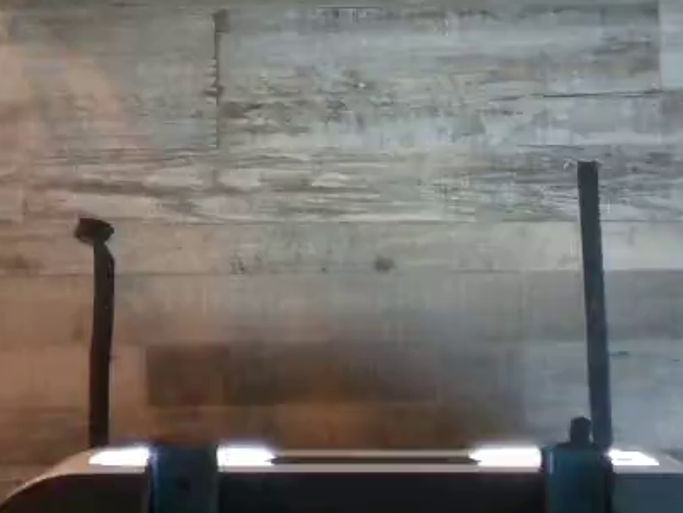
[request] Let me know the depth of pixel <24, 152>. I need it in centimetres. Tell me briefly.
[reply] The distance from the camera to pixel <24, 152> is 96.8 centimetres.
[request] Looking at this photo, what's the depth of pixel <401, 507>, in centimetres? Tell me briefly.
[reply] The camera sees pixel <401, 507> at a depth of 63.1 centimetres.
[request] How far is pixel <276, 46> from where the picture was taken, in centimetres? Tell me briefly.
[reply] The camera is separated from pixel <276, 46> by 97.4 centimetres.
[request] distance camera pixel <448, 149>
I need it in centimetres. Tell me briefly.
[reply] The distance between the lens and pixel <448, 149> is 97.1 centimetres.
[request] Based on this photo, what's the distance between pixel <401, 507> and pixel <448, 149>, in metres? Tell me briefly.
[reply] The 3D distance between pixel <401, 507> and pixel <448, 149> comes to 0.431 metres.
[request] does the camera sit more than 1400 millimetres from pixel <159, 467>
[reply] no
